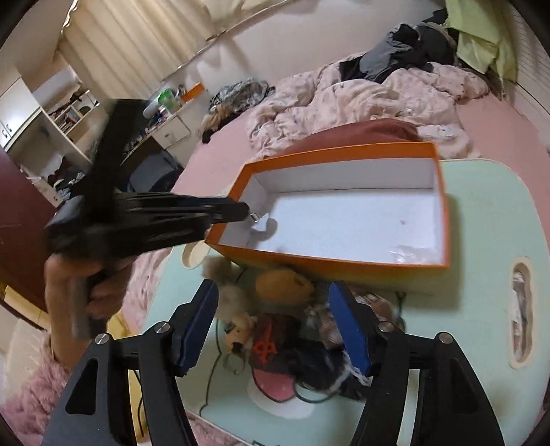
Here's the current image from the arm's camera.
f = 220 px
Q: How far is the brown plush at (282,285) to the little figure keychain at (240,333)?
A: 6.9 cm.
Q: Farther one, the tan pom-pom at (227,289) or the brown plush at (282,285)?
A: The tan pom-pom.
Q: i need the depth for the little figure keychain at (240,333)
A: 18.9 cm.
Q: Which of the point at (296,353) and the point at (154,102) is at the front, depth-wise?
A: The point at (296,353).
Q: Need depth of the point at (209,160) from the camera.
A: 112.4 cm.
